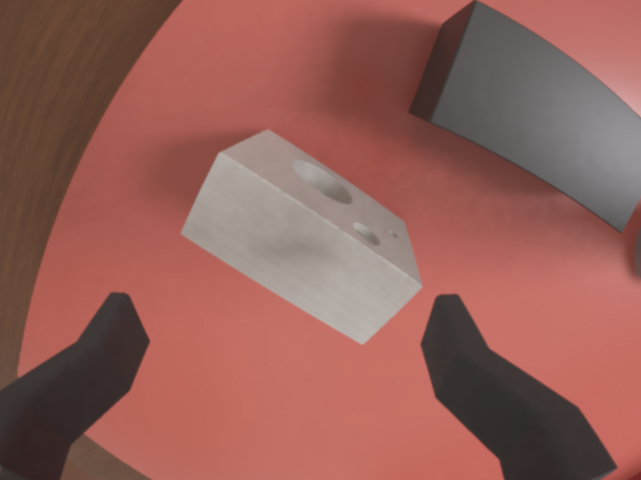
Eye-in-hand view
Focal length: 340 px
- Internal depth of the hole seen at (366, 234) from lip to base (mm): 3 mm
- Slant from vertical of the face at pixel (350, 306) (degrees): 90 degrees
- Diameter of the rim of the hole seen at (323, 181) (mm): 36 mm
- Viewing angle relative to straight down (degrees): 26 degrees
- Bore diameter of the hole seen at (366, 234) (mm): 15 mm
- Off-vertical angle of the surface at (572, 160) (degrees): 90 degrees
